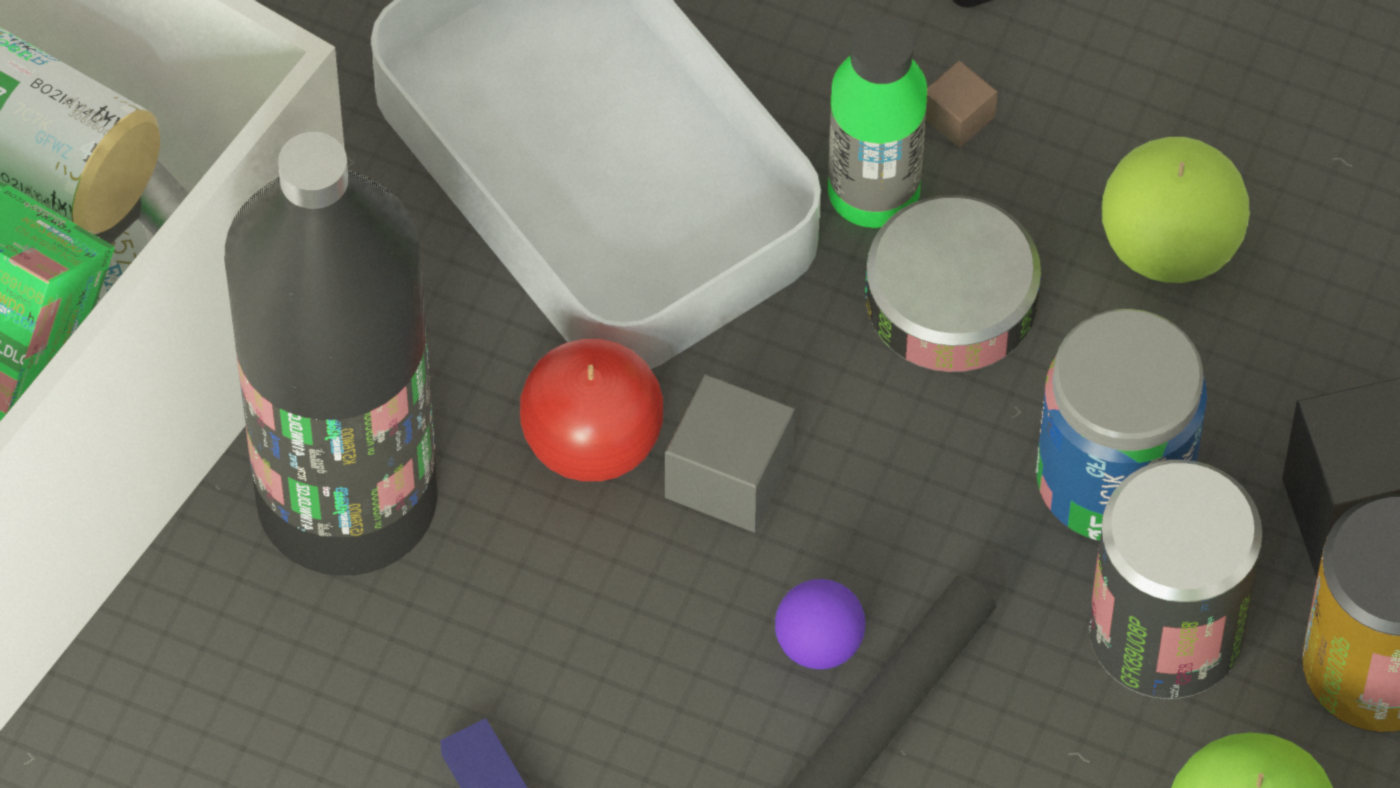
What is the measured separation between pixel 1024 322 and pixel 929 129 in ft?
0.44

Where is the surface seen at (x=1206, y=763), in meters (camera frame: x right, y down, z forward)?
(0.233, 0.170, 2.748)

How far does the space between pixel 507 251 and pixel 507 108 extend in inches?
3.66

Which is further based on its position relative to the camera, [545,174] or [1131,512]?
[545,174]

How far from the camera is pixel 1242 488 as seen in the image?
9.088ft

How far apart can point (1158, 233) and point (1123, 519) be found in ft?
0.64

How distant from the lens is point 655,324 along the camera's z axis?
2887 mm

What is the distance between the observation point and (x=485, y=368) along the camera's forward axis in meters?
2.92

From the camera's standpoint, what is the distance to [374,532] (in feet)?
9.30

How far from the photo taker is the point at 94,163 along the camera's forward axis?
9.077 ft

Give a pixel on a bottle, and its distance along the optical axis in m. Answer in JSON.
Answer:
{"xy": [877, 125], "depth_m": 2.880}

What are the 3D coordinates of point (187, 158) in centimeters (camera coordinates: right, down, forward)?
(-25.1, -11.5, 292.3)

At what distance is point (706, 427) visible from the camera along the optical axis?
2.85 metres

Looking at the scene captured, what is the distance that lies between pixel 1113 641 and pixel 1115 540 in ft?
0.24

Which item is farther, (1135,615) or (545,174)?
(545,174)

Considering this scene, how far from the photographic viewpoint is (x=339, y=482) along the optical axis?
278.4 centimetres

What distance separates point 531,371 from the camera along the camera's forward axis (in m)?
2.87
